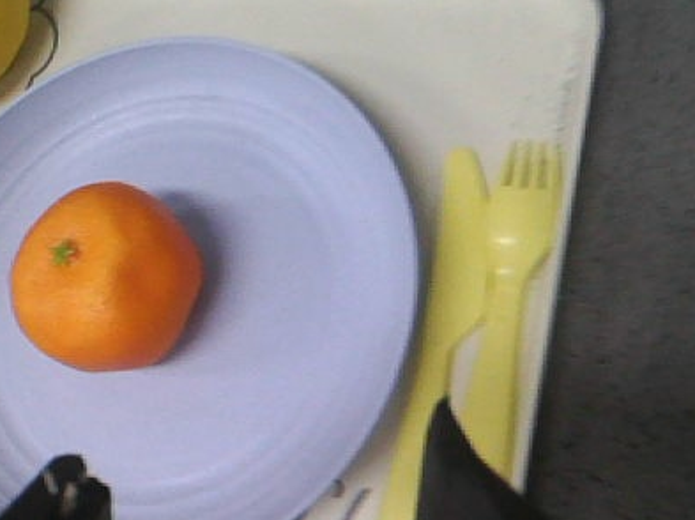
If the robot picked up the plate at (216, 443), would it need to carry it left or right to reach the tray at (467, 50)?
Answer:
Right
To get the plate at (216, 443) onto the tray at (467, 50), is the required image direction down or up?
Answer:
Up
